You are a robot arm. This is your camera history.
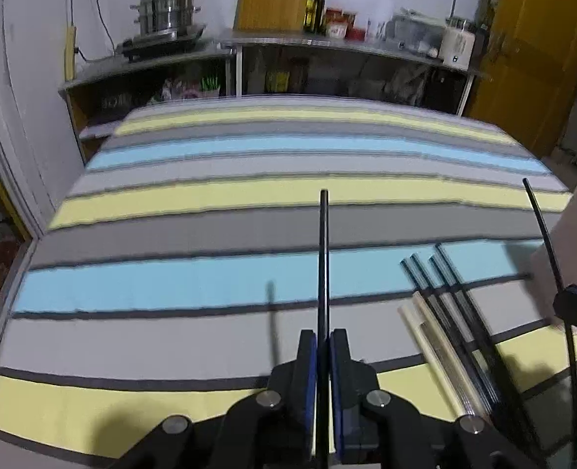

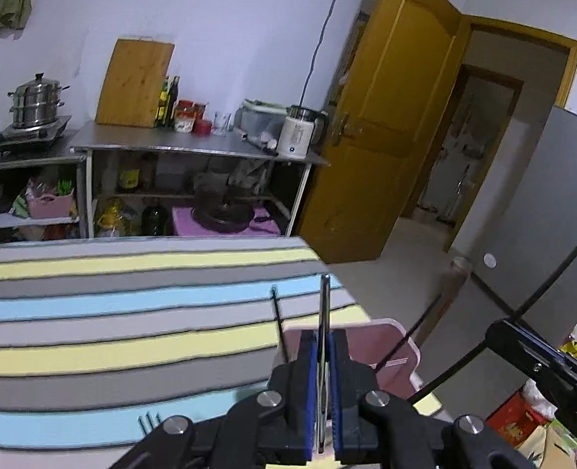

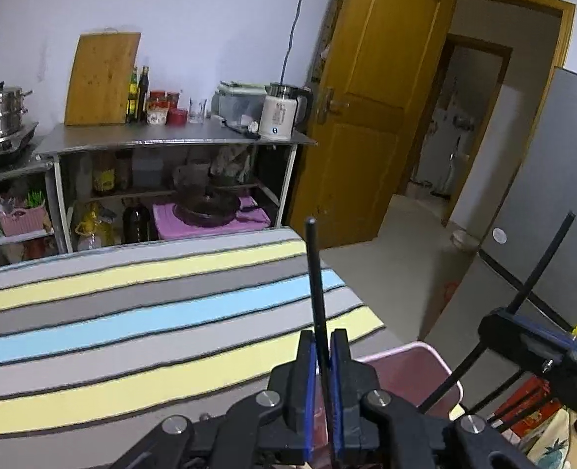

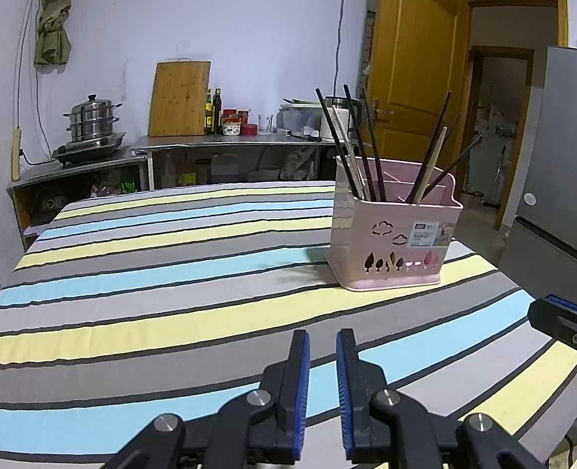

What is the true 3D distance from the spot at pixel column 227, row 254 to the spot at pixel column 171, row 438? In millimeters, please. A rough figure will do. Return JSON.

{"answer_mm": 349}

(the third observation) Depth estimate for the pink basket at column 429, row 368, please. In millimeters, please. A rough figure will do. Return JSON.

{"answer_mm": 218}

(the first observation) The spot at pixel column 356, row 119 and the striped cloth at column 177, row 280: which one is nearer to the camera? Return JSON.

{"answer": "striped cloth at column 177, row 280"}

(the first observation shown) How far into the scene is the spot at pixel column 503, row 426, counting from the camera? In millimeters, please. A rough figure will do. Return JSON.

{"answer_mm": 130}

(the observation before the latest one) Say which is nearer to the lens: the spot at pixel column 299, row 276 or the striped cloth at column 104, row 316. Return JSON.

{"answer": "striped cloth at column 104, row 316"}

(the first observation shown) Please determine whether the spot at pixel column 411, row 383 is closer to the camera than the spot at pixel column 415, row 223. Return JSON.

{"answer": true}

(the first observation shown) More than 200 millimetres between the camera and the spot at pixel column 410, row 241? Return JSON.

{"answer": true}

